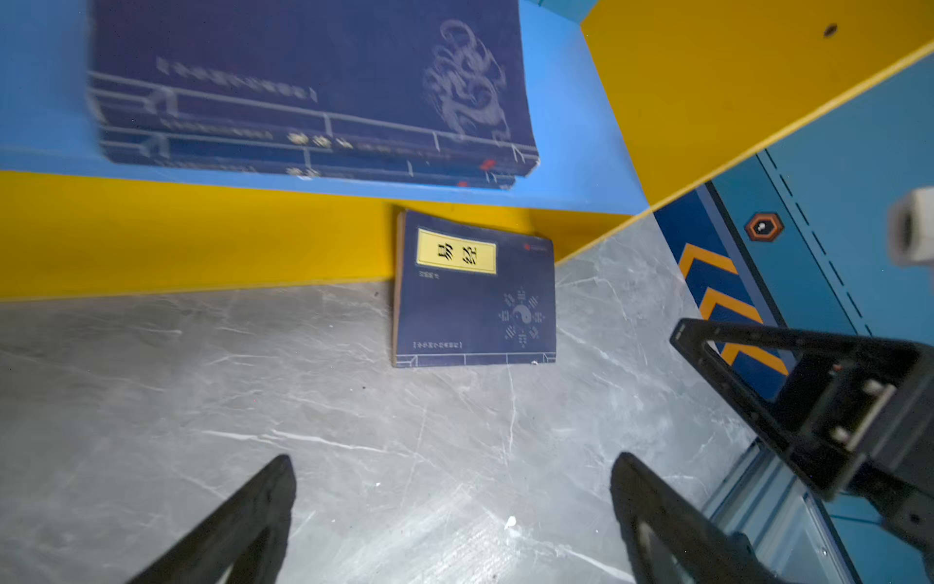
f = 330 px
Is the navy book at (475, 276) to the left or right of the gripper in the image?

right

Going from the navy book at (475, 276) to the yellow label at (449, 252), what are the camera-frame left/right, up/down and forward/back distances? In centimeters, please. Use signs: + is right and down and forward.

(-2.6, -2.2, -1.1)

